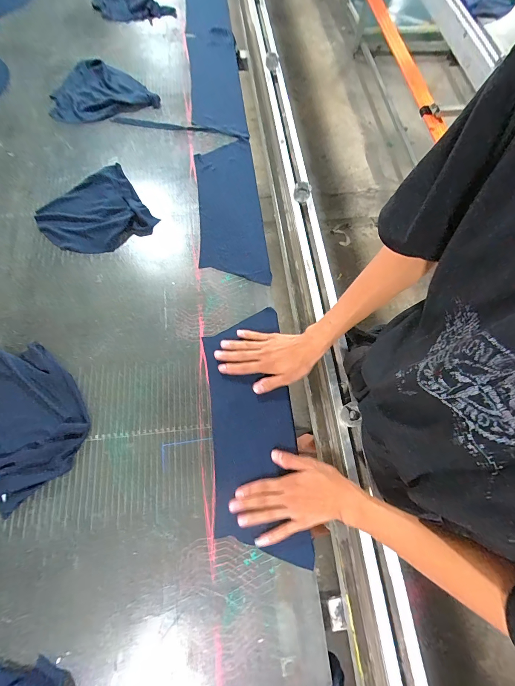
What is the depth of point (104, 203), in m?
0.667
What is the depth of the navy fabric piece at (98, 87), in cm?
80.3
